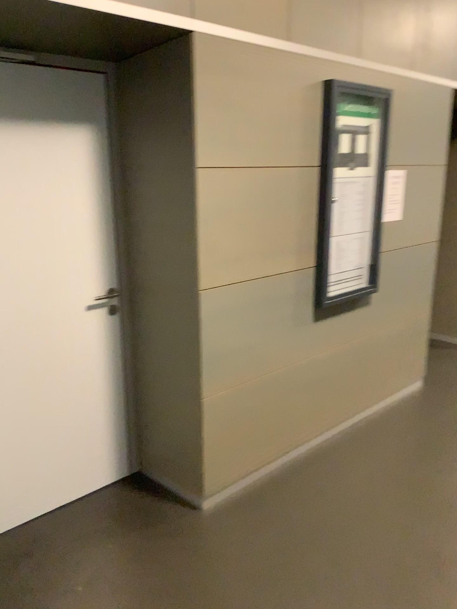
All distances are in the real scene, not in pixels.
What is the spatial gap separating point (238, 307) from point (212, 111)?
87 centimetres

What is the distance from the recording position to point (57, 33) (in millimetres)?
1793

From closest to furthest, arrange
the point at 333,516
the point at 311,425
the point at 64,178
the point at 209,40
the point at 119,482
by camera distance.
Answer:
1. the point at 209,40
2. the point at 64,178
3. the point at 333,516
4. the point at 119,482
5. the point at 311,425

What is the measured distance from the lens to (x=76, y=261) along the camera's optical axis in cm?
230

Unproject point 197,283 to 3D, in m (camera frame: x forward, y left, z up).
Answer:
(2.20, 0.13, 0.06)

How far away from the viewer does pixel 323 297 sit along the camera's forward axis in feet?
8.81

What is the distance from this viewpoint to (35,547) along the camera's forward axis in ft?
7.17

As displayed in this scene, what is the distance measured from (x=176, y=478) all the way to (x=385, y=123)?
7.10 feet

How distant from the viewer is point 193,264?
219cm

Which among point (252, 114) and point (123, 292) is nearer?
point (252, 114)

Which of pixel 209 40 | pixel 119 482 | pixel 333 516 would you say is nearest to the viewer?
pixel 209 40

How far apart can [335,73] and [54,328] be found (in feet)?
6.14

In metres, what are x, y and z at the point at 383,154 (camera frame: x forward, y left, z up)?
(2.76, -0.85, 0.78)

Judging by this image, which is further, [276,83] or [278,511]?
[278,511]

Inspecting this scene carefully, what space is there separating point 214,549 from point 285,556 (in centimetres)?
30

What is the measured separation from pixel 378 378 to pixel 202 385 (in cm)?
152

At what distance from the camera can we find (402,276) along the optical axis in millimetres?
3154

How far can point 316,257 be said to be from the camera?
8.58 feet

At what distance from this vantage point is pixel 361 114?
105 inches

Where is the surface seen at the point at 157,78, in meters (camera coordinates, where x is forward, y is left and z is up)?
(2.12, 0.29, 0.92)

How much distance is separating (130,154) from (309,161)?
0.84m

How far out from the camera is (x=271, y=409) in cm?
267

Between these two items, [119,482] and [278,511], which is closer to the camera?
[278,511]
